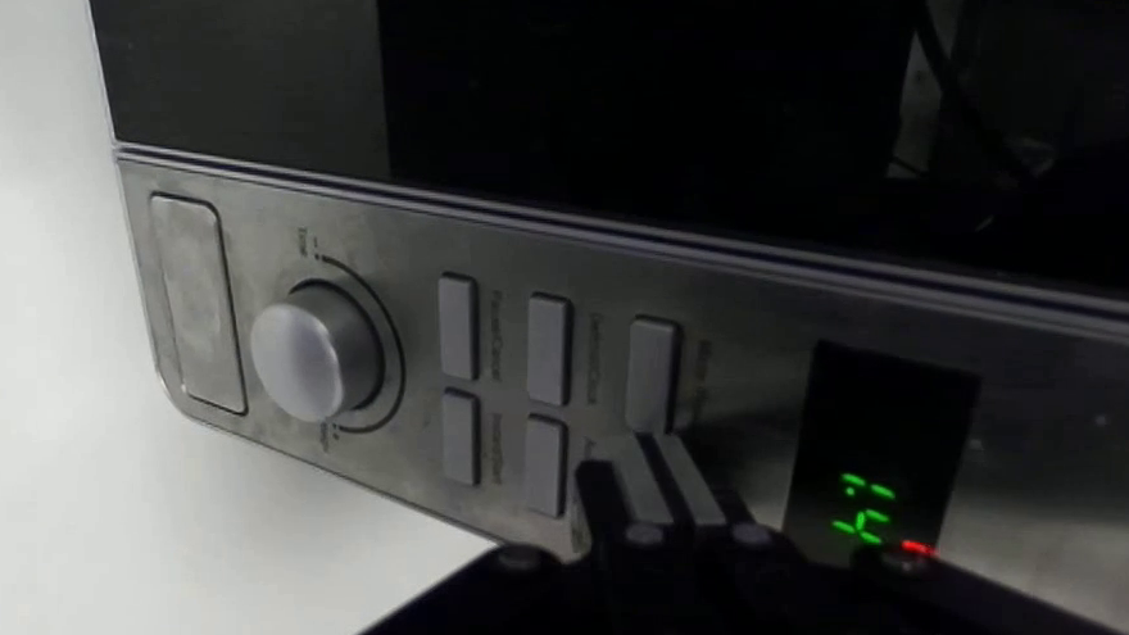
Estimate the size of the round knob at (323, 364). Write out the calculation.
Physical size ≈ 2.8 cm
Edge pixels: (285, 298), (351, 412)
Size in the image = √((351 − 285)² + (412 − 298)²) = 132 px
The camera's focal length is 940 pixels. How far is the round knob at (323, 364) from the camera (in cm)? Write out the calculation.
Depth = focal length × physical size / size in the image = 940 × 2.8 / 132 = 19.9 cm
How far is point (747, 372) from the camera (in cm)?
15.3
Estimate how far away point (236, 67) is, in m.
0.204
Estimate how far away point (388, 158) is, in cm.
18.7
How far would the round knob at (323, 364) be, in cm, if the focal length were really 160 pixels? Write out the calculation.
Depth = focal length × physical size / size in the image = 160 × 2.8 / 132 = 3.4 cm
